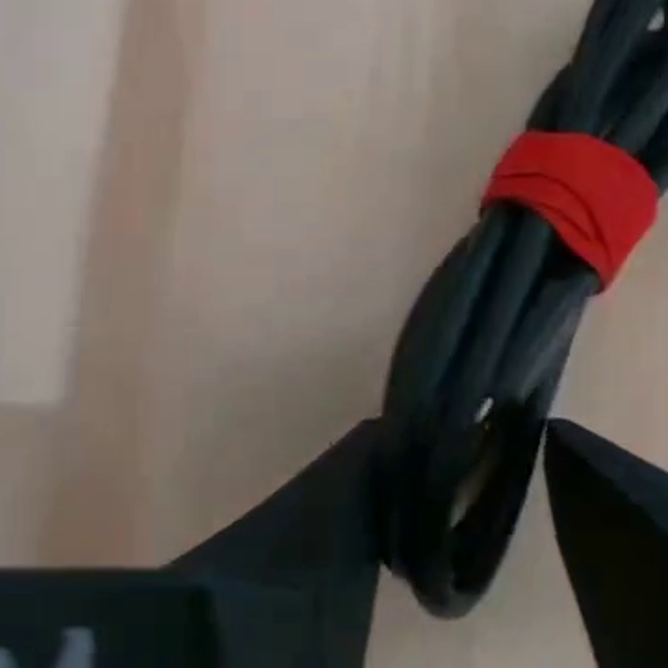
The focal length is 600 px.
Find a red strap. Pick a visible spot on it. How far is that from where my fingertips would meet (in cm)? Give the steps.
Where the fingertips would meet: at (479, 440), depth ≈ 10.9 cm
Red strap: at (566, 175), depth ≈ 8.8 cm
Forward = object depth − fingertip depth = 8.8 − 10.9 = -2.1 cm
Right of the fingertips ≈ 1.1 cm
Down from the fingertips ≈ -4.2 cm
Straight-line distance = √(forward² + right² + down²) = √((-2.1)² + 1.1² + (-4.2)²) = 4.8 cm
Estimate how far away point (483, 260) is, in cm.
8.6
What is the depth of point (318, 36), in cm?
12.0
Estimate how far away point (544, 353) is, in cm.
9.0
